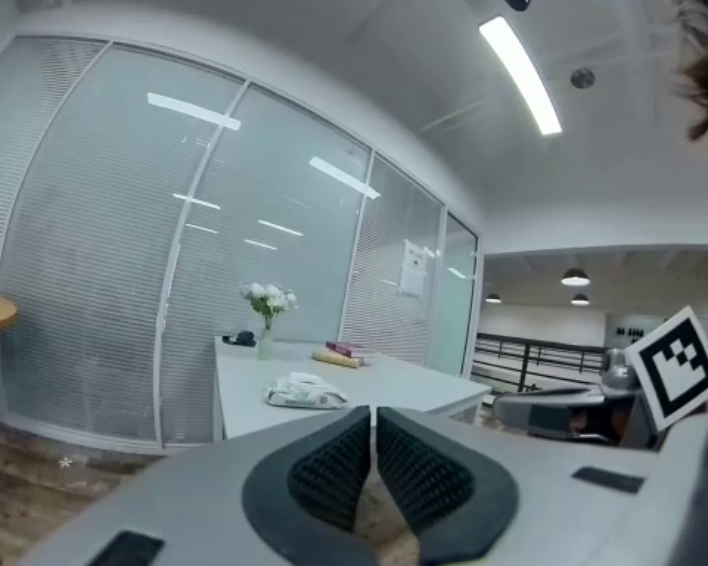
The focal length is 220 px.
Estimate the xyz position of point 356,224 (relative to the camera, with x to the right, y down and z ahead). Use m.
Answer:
(0.014, -0.455, 1.718)

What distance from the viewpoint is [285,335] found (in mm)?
1378

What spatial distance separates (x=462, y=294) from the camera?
2.744 meters

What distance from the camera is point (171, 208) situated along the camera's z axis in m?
1.026

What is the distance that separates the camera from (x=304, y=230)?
1475 millimetres

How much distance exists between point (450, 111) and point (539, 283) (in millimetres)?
3760

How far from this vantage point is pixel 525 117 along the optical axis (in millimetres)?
1910

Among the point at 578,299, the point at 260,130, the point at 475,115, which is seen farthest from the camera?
the point at 578,299

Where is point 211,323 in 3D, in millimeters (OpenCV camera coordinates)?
(-799, 216, 1136)

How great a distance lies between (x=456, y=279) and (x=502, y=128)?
2112 mm

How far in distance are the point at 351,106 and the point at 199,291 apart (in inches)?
74.83

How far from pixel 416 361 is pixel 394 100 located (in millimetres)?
2811

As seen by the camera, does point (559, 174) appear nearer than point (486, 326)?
Yes

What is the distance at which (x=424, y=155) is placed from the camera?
2.278 m

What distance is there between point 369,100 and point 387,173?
78.0cm

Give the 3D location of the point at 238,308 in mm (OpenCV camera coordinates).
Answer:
(-674, 143, 1226)

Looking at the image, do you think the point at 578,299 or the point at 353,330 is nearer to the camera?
the point at 353,330

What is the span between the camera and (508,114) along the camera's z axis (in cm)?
199.1

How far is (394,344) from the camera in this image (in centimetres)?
194.2

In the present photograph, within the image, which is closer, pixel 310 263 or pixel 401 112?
pixel 310 263

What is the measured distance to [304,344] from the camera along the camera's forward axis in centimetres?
142.7

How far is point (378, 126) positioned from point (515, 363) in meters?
4.021

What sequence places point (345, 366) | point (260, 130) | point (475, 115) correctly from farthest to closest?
point (475, 115) > point (260, 130) > point (345, 366)
